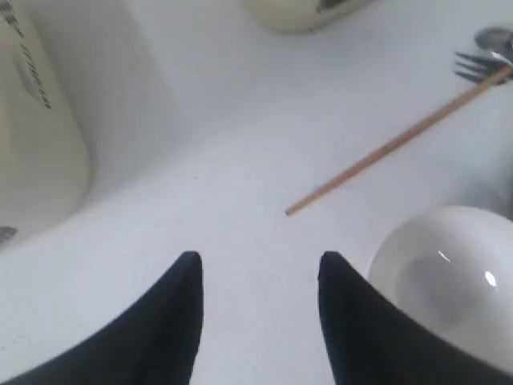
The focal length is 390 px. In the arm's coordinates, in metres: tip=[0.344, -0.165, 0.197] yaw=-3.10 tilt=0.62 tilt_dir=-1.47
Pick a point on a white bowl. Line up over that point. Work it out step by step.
White bowl: at (442, 268)
Spot straight below the gripper: (266, 280)
Offset right in the image ≈ 0.122 m
Offset up in the image ≈ 0.009 m
Image right, in the arm's axes = (cos(yaw), sin(yaw)) = (cos(-3.10), sin(-3.10)) = (-0.999, -0.042)
Image up, in the arm's axes = (-sin(yaw), cos(yaw)) = (0.042, -0.999)
Move = offset right * image right + offset up * image up = 0.122 * (-0.999, -0.042) + 0.009 * (0.042, -0.999) = (-0.121, -0.014) m
New position = tip + move = (0.344, -0.165) + (-0.121, -0.014) = (0.223, -0.179) m
Length of the move = sqrt((-0.121)^2 + (-0.014)^2) = 0.122 m
Lined up before the move (within 0.02 m)? 0.122 >= 0.02, so no
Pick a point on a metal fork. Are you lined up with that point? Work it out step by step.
Metal fork: at (482, 67)
Spot straight below the gripper: (266, 280)
Offset right in the image ≈ 0.175 m
Offset up in the image ≈ 0.167 m
Image right, in the arm's axes = (cos(yaw), sin(yaw)) = (cos(-3.10), sin(-3.10)) = (-0.999, -0.042)
Image up, in the arm's axes = (-sin(yaw), cos(yaw)) = (0.042, -0.999)
Move = offset right * image right + offset up * image up = 0.175 * (-0.999, -0.042) + 0.167 * (0.042, -0.999) = (-0.168, -0.174) m
New position = tip + move = (0.344, -0.165) + (-0.168, -0.174) = (0.176, -0.339) m
Length of the move = sqrt((-0.168)^2 + (-0.174)^2) = 0.242 m
Lined up (within 0.02 m)? 0.242 >= 0.02, so no
